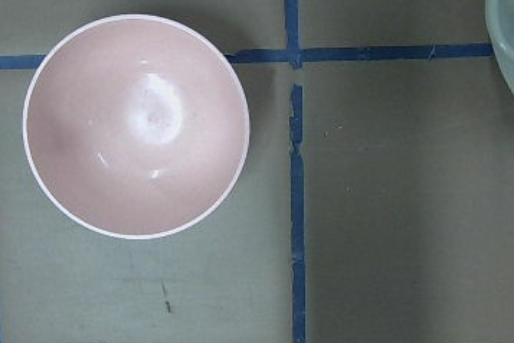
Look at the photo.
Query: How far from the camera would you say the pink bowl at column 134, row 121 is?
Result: Roughly 50 centimeters.
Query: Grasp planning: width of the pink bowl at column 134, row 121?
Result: I'd say 14 centimeters.
